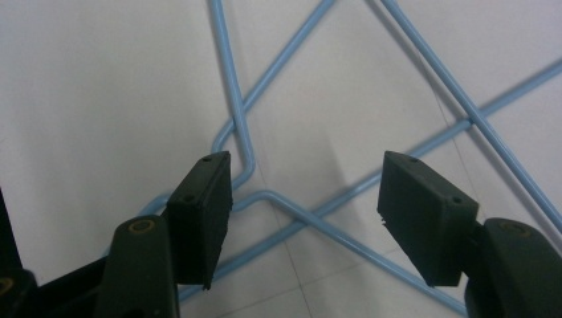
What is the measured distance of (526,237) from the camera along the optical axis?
0.061m

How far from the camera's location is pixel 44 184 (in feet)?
0.412

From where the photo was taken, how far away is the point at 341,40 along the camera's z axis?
0.140 m

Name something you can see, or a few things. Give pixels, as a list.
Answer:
- bent hanger wire (265,195)

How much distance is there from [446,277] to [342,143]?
0.244ft

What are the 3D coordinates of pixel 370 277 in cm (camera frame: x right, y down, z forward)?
(4.1, 5.4, 12.9)

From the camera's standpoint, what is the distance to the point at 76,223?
0.409 ft

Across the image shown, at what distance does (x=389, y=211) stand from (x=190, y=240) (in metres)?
0.062

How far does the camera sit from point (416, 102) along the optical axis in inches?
5.48

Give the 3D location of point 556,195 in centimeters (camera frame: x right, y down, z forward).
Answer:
(13.3, 1.8, 13.8)

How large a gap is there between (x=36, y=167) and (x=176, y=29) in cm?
8.8

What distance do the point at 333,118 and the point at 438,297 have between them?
9.4 cm

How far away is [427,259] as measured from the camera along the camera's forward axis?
0.075 meters

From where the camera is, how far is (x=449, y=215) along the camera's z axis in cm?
6.7

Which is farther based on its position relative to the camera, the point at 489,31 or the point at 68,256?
the point at 489,31

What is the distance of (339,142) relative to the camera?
13.5 cm
